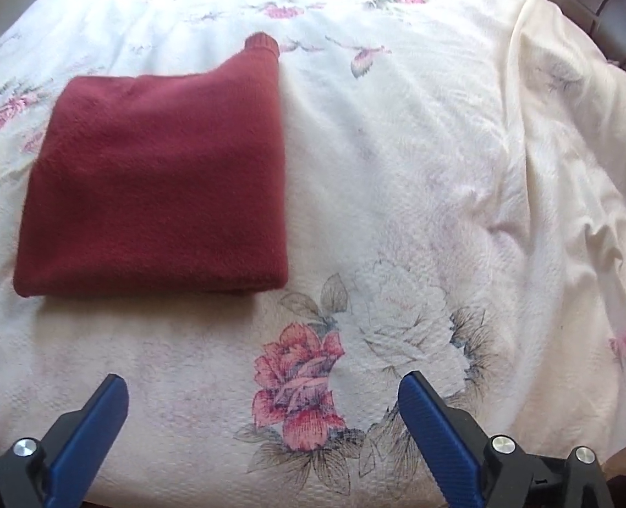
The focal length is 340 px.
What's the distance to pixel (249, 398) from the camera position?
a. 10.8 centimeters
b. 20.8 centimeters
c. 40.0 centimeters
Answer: b
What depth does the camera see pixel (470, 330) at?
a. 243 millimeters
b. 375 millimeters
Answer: a
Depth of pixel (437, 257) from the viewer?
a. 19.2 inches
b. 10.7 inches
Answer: b
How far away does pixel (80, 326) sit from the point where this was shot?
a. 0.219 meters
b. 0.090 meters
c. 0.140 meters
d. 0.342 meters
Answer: a
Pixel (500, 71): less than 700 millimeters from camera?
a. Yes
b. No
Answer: a
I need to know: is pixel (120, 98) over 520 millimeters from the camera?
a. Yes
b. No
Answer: b
